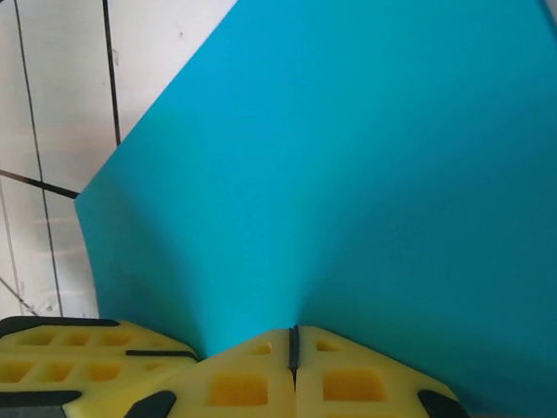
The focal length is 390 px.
farther from camera (the point at 136,161 vs the point at 50,89) = point at 50,89
less depth (the point at 47,322 vs the point at 367,131) = point at 367,131
depth to the point at 115,273 (centimeters) = 16.6
Euclidean distance the point at 141,309 to the point at 50,89 (centimeters) = 11.4
the point at 29,342 depth (centimeters) = 12.8
the point at 141,309 z distance from camera (centimeters) = 15.4
line length the point at 367,131 to the point at 115,273 (centimeters) = 13.5
